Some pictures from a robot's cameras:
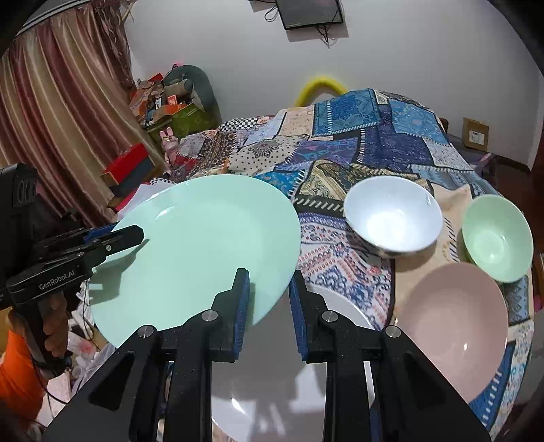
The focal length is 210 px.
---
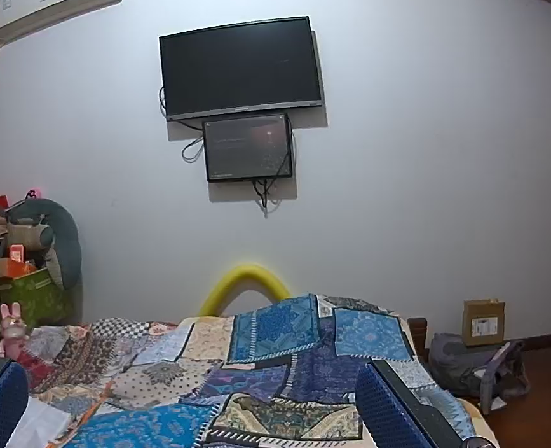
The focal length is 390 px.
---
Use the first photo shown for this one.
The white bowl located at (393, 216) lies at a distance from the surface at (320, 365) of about 23.3 centimetres.
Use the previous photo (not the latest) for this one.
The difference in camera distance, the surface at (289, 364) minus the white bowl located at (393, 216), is -9.1 centimetres.
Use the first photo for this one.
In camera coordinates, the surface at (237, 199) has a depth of 17.4 centimetres.
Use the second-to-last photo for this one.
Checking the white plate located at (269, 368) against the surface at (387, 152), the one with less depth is the white plate located at (269, 368).
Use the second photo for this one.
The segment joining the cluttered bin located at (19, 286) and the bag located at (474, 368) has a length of 207.0 centimetres.
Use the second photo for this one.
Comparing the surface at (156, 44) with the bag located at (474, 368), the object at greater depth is the surface at (156, 44).
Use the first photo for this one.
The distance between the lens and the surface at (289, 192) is 37.5 centimetres.
